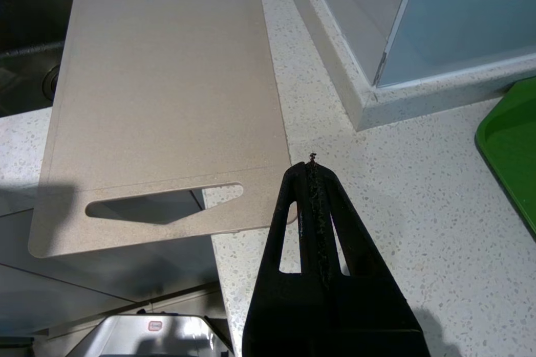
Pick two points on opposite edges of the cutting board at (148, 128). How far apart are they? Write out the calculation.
Actual span ~ 25.2 cm
Edge pixels: (49, 128), (283, 128)
Span in pixels = 283 - 49 = 234 px
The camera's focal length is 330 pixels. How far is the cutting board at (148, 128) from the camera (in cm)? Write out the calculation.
Distance = focal length * actual span / span in pixels = 330 * 25.2 / 234 = 35.5 cm
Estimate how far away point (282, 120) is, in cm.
35.1
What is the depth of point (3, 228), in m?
0.352
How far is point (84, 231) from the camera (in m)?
0.310
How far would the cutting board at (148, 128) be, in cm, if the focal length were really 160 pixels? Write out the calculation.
Distance = focal length * actual span / span in pixels = 160 * 25.2 / 234 = 17.2 cm
